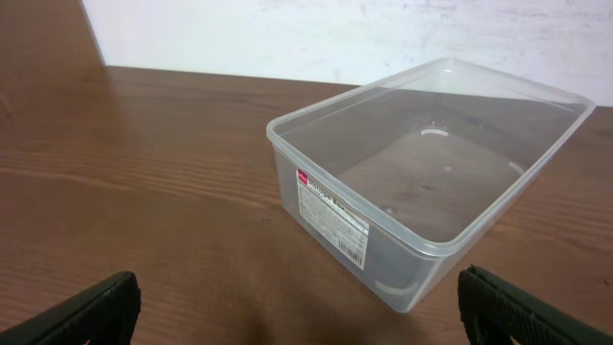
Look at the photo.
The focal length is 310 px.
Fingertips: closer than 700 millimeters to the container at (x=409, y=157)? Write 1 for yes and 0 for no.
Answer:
1
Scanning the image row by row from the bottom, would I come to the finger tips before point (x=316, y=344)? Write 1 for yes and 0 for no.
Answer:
0
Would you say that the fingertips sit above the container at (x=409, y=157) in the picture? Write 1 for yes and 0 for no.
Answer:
0
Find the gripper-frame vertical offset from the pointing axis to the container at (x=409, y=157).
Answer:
92 millimeters down
